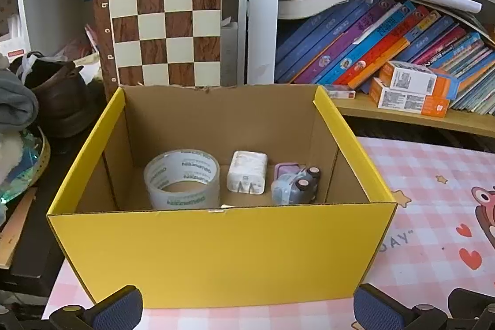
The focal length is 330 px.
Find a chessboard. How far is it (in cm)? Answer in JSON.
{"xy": [162, 20], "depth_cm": 31.0}
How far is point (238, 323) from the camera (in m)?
0.27
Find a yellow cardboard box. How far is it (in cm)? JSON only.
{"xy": [222, 256], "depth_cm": 22.8}
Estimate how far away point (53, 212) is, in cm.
19.2
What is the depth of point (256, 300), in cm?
27.1
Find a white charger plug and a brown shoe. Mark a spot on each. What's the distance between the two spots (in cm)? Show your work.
White charger plug: at (247, 172), depth ≈ 37.4 cm
Brown shoe: at (61, 97), depth ≈ 35.0 cm
Gap in the image plane ≈ 25.6 cm
Depth gap = 37.4 - 35.0 = 2.4 cm
Distance = √(gap in the image plane² + depth gap²) = √(25.6² + 2.4²) = 25.7 cm
